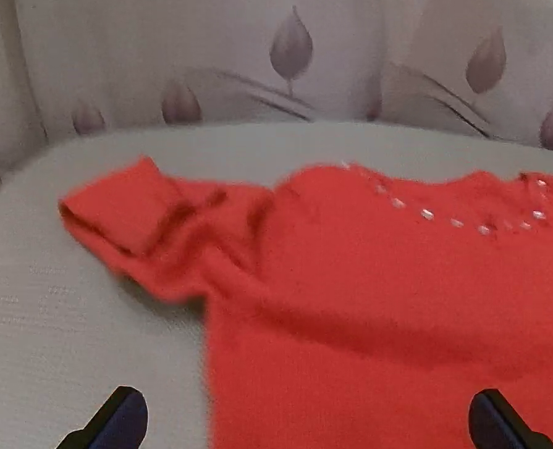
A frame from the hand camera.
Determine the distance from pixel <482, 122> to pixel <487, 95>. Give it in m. 0.041 metres
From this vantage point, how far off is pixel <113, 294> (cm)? Around 26.1 centimetres.
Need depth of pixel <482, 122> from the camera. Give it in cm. It's 43.4 centimetres away.
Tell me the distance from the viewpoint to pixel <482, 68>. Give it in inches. Pixel <482, 68> sits about 15.0 inches away.
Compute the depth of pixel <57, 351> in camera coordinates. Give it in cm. That's 22.6 centimetres.
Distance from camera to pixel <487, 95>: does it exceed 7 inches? yes
